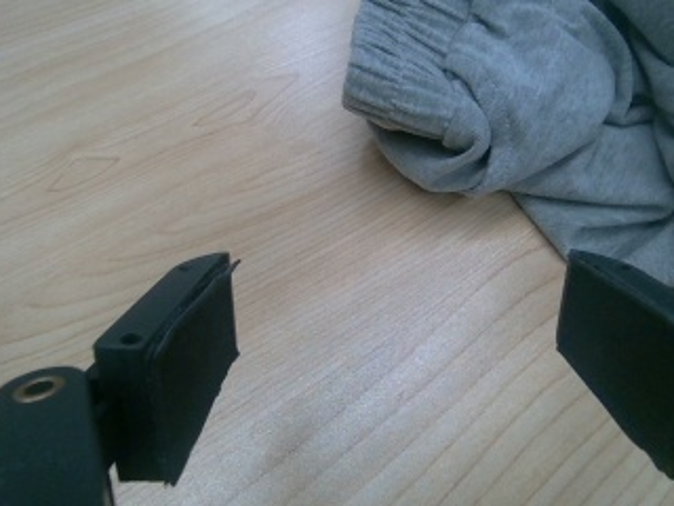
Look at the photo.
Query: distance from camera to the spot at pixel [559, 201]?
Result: 187 mm
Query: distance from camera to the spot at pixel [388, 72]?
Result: 167 mm
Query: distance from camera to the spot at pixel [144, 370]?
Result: 66 mm
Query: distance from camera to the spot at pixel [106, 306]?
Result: 173 mm
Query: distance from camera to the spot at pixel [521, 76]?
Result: 171 mm
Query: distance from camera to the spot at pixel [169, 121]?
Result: 224 mm
